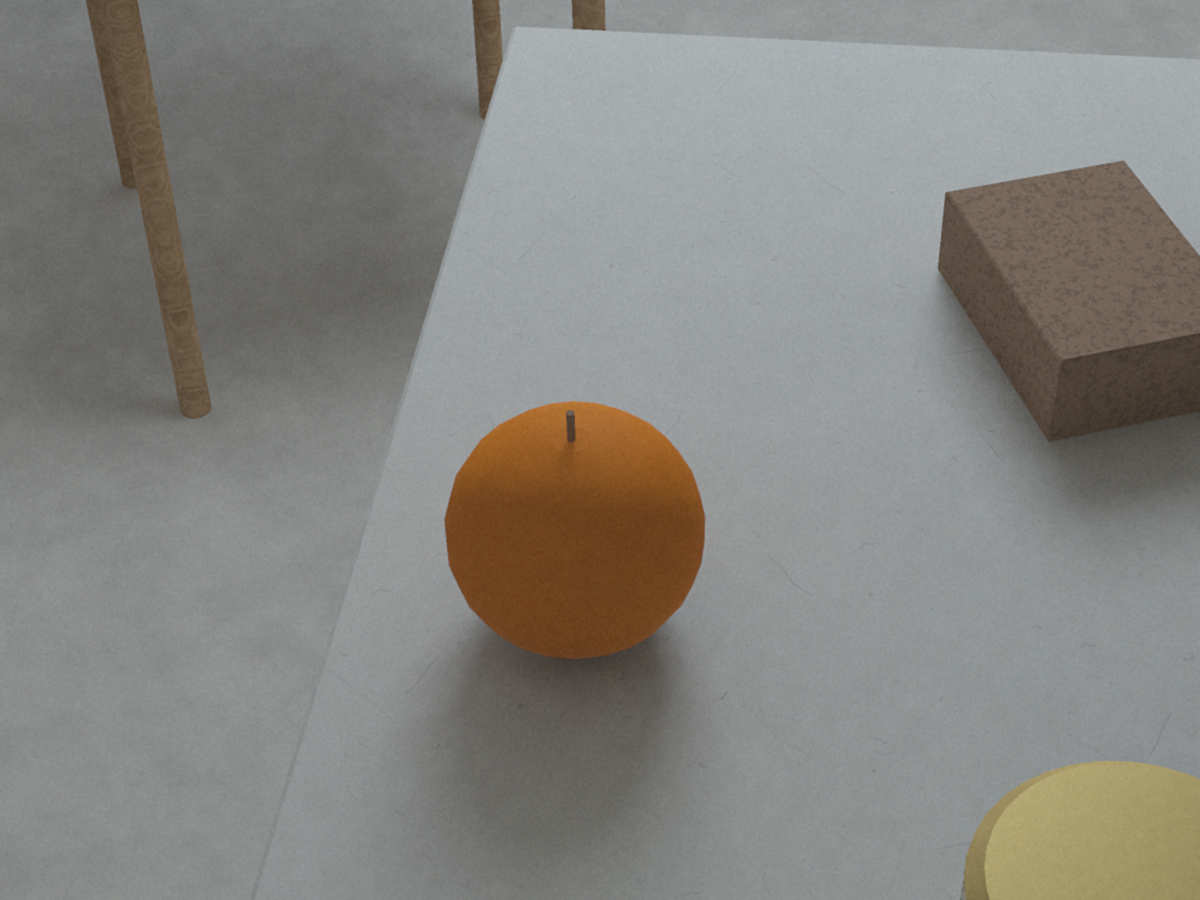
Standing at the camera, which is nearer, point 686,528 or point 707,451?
point 686,528

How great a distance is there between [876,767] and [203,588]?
1.258m

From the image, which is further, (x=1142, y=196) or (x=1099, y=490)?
(x=1142, y=196)

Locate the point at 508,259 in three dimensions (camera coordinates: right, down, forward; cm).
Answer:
(-3.4, -7.1, 82.8)

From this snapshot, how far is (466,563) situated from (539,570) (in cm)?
2.7

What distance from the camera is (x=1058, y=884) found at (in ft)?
1.553

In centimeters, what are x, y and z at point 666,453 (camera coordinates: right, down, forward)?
(2.0, 0.1, 65.1)

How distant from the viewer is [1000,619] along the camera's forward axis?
68.4 centimetres

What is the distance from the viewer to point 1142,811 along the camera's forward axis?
0.488m

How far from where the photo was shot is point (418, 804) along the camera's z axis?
2.081ft

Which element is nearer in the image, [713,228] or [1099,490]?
[1099,490]

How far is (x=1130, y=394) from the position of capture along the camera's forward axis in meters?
0.739

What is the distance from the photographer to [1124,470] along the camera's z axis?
734 mm

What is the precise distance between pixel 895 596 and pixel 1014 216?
165 mm

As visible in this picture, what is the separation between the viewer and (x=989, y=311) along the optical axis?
0.774 meters

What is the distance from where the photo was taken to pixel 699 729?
653 millimetres

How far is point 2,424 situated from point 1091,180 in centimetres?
139.5
